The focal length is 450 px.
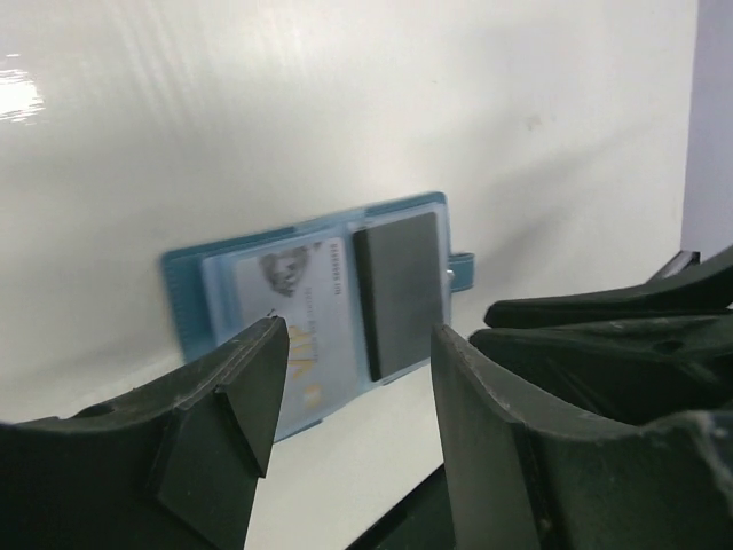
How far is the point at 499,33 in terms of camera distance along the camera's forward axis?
266 millimetres

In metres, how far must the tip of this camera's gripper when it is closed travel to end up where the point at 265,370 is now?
0.04

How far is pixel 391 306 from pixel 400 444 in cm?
10.1

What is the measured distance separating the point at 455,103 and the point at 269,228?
133mm

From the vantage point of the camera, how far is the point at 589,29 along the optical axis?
0.32 metres

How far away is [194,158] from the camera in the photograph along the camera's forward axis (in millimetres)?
175

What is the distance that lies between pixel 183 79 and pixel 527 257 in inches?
10.00

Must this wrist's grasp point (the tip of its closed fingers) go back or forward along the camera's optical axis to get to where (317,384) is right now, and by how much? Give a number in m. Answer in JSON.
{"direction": "forward", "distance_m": 0.071}

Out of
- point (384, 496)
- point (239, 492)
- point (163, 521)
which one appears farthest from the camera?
point (384, 496)

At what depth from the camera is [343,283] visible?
0.22 meters

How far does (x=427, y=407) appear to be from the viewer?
29.4cm

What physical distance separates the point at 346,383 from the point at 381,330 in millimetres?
33

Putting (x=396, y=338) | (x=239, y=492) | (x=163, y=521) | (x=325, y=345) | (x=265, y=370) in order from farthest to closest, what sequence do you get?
1. (x=396, y=338)
2. (x=325, y=345)
3. (x=265, y=370)
4. (x=239, y=492)
5. (x=163, y=521)

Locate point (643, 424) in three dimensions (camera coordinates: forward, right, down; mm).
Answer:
(174, 107, 57)

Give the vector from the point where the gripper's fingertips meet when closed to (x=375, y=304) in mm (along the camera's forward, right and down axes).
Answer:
(84, 6, -3)

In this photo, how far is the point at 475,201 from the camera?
0.28 metres

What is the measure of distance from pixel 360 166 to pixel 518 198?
5.38 inches

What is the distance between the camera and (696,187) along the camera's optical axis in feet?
1.70

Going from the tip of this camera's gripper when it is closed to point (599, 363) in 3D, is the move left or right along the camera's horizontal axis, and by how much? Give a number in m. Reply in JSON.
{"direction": "right", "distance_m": 0.094}

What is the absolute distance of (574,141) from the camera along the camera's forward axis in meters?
0.34

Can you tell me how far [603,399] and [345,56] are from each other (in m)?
0.19

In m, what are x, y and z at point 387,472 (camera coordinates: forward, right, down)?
(0.283, 0.010, 0.122)

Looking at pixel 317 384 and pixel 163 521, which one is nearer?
pixel 163 521

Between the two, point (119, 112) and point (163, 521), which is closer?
point (163, 521)

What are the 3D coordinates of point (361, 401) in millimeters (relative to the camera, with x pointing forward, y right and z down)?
(256, -6, 70)

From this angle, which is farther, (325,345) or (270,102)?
(325,345)

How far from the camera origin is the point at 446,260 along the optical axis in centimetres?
25.7
